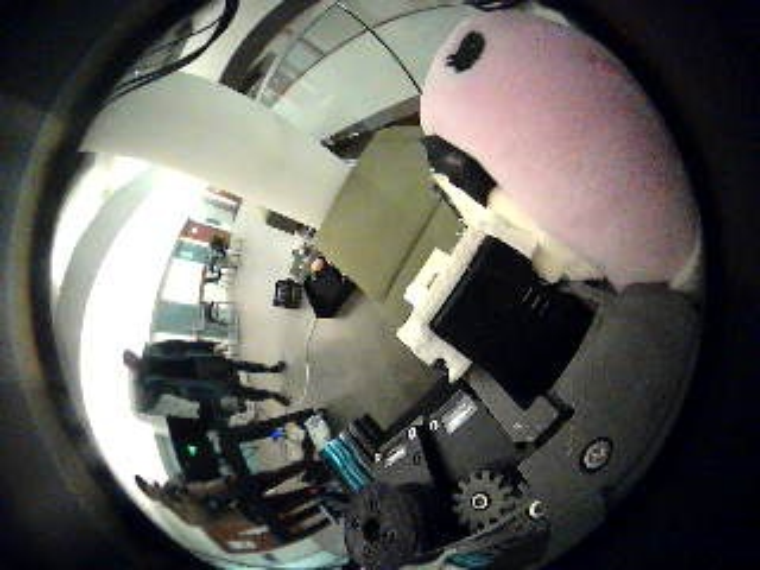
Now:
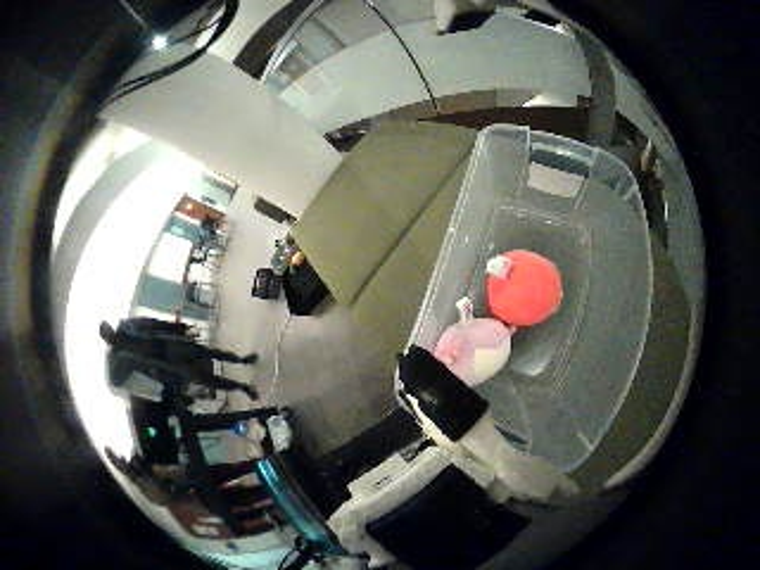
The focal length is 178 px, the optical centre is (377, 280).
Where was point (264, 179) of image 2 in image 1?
[274, 192]
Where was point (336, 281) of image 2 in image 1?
[362, 280]
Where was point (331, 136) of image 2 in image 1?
[326, 143]
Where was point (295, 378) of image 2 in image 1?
[328, 379]
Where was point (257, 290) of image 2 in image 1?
[279, 301]
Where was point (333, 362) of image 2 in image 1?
[364, 357]
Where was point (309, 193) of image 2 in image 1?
[325, 201]
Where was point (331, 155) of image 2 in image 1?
[338, 164]
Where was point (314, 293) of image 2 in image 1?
[338, 295]
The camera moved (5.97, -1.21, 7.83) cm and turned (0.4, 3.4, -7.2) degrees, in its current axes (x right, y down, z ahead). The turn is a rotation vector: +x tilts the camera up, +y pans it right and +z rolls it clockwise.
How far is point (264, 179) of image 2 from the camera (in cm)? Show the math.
In image 1: (274, 192)
Lens distortion: too large to triangulate
Depth ≈ 81.4 cm
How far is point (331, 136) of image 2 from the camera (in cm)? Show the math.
In image 1: (326, 143)
Lens distortion: too large to triangulate
Depth ≈ 299.5 cm
